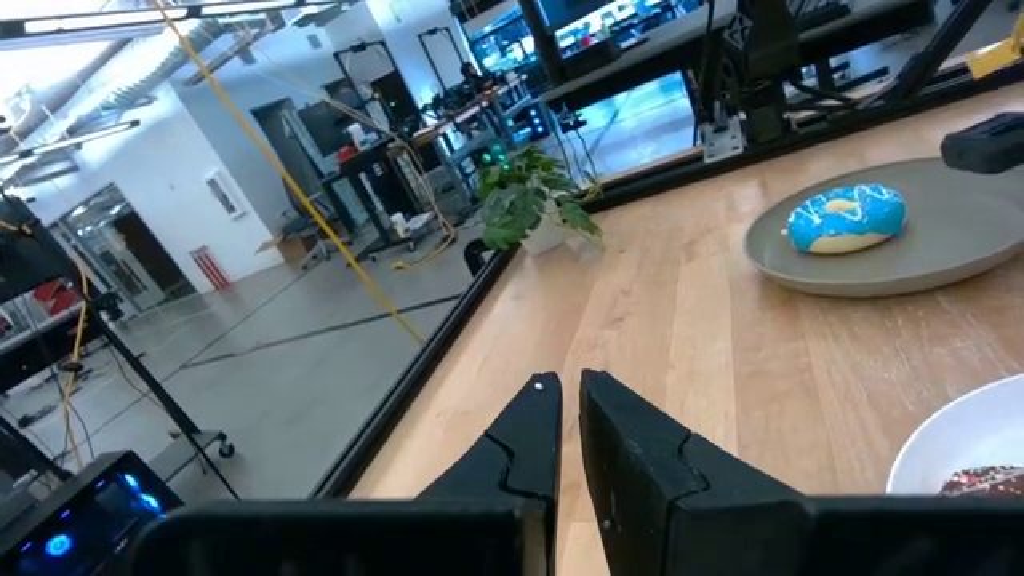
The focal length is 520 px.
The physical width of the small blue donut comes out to 2.0 inches.
